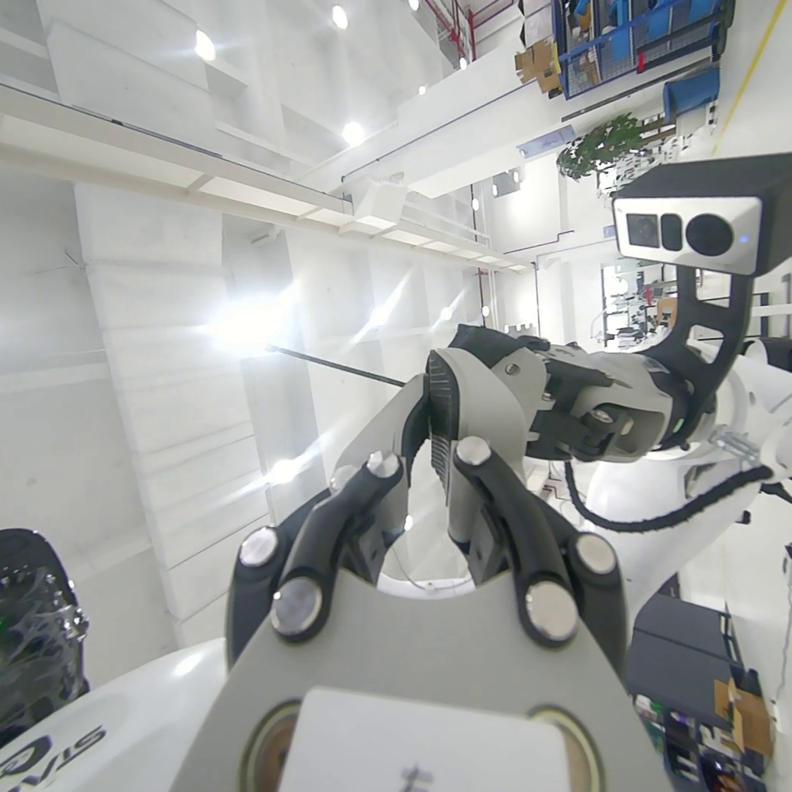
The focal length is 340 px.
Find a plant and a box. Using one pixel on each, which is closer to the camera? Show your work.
Plant: at (613, 139), depth ≈ 444.6 cm
Box: at (749, 718), depth ≈ 277.6 cm
Compare the depths: 277.6 < 444.6
Answer: box
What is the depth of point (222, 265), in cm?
450.4
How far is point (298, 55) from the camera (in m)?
4.821
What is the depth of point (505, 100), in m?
4.564
